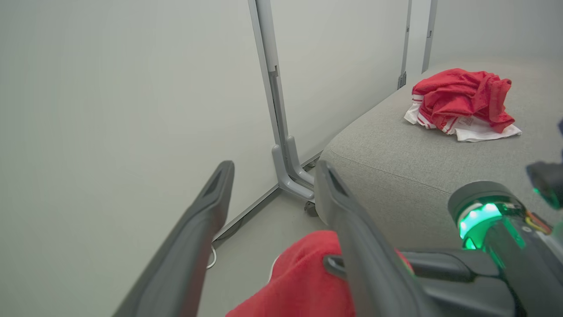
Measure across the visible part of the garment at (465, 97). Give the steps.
True span ≈ 13.4 cm
Endpoints: (461, 140), (469, 72)
Span in the image = √((469 − 461)² + (140 − 72)²) = 68 px
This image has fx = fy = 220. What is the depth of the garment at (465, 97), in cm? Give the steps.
Distance = focal length × true span / span in the image = 220 × 13.4 / 68 = 43.4 cm
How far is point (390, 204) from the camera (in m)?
0.414
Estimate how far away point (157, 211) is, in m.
0.541
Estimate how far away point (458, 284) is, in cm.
9.0
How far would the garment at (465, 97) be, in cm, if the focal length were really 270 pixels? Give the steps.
Distance = focal length × true span / span in the image = 270 × 13.4 / 68 = 53.2 cm
